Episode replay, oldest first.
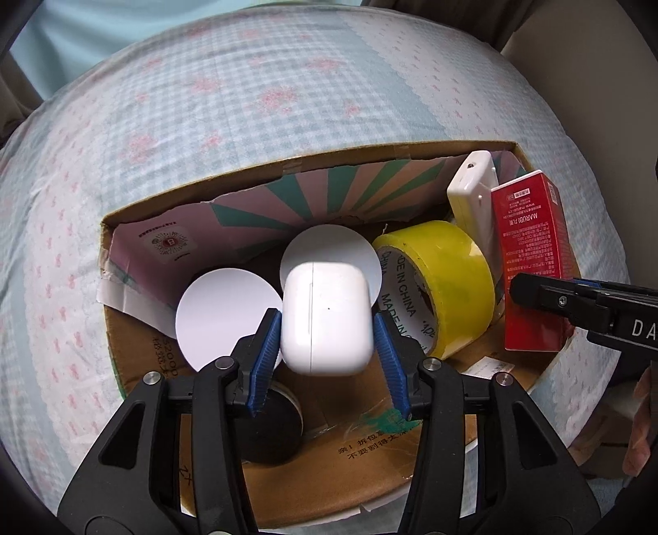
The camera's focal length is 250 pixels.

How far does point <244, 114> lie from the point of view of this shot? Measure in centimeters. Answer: 24.5 centimeters
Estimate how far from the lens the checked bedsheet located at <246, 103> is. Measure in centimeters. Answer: 25.1 centimeters
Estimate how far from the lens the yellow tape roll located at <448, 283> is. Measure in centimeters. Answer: 12.4 centimeters
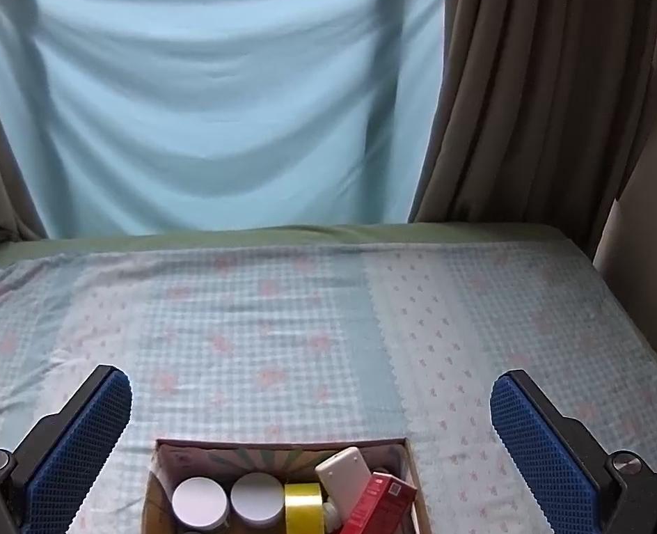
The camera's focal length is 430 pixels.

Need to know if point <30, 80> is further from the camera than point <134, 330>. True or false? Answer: true
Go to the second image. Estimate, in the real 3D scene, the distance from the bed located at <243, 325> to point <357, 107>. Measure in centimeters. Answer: 64.8 centimeters
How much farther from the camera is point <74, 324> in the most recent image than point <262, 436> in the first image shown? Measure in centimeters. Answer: 60.8 centimeters
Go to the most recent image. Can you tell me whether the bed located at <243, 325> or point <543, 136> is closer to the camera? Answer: the bed located at <243, 325>
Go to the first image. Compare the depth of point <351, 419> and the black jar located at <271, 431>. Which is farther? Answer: point <351, 419>
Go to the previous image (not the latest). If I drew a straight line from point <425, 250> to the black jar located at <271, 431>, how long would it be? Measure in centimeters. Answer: 14.0 centimeters
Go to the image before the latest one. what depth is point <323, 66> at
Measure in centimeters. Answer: 29.2 centimeters
